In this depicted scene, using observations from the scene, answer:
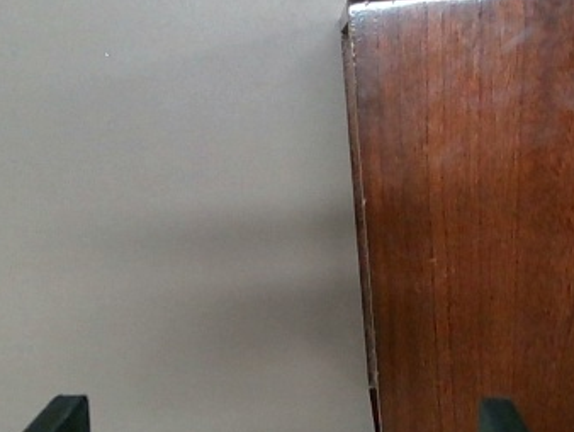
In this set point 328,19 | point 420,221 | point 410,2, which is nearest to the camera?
point 410,2

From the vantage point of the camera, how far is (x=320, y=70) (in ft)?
1.836

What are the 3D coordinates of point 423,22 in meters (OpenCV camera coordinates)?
(0.075, -0.105, 0.349)

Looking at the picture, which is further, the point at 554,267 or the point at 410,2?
the point at 554,267

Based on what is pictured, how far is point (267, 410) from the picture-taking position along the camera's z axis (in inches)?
25.00

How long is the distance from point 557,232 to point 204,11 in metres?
0.342

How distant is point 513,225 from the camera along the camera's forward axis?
37.3 centimetres

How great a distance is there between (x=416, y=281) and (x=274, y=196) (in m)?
0.228

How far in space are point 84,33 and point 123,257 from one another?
0.655 ft

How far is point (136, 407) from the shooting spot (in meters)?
0.640

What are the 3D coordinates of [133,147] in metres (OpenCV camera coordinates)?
(-0.134, -0.061, 0.583)

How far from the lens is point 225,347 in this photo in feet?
2.041

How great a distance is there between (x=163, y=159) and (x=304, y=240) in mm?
144

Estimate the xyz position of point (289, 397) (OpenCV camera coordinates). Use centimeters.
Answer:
(0.3, 16.8, 63.1)

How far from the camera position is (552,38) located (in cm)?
34.8

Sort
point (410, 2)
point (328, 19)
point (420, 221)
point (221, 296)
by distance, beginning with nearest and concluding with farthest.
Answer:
point (410, 2)
point (420, 221)
point (328, 19)
point (221, 296)

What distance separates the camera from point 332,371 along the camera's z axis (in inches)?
24.53

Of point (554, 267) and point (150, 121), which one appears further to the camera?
point (150, 121)

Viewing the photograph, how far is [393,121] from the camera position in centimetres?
36.3

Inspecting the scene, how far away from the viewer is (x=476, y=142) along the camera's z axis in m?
0.363

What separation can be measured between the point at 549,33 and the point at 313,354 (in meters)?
0.374

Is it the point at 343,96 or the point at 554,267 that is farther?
the point at 343,96

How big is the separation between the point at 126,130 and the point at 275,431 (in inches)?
12.28
